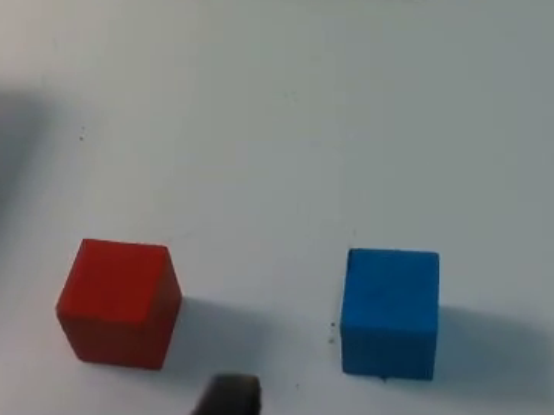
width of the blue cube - 48 millimeters.
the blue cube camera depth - 475 millimeters.
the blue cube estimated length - 69 millimeters.
